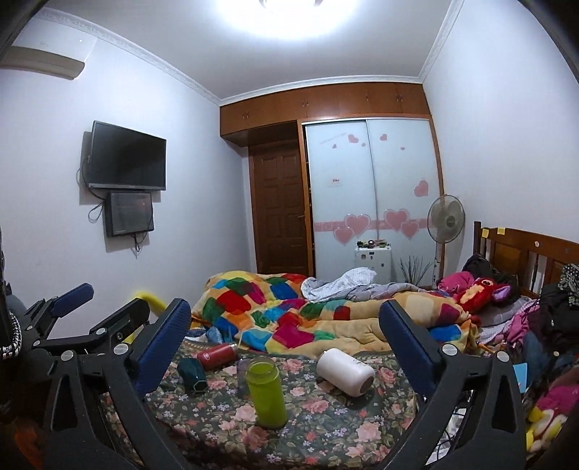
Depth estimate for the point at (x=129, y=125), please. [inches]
It's about 48.5 in away.
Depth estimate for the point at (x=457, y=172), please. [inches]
It's about 61.2 in away.
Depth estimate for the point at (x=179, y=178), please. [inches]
It's about 74.4 in away.
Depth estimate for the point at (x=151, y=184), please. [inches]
It's about 57.0 in away.
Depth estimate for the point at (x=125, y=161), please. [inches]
It's about 46.6 in away.
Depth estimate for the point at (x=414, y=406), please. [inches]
It's about 14.9 in away.
